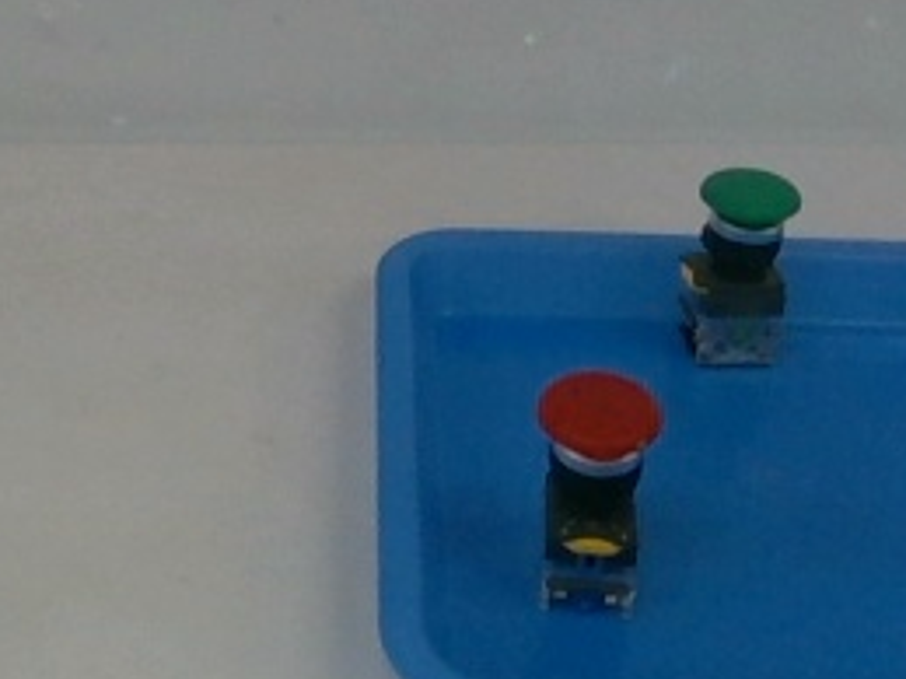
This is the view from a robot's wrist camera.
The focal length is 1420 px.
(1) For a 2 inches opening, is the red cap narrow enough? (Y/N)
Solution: Y
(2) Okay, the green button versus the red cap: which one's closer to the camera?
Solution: the red cap
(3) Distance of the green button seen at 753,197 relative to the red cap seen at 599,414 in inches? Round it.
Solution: about 6 inches
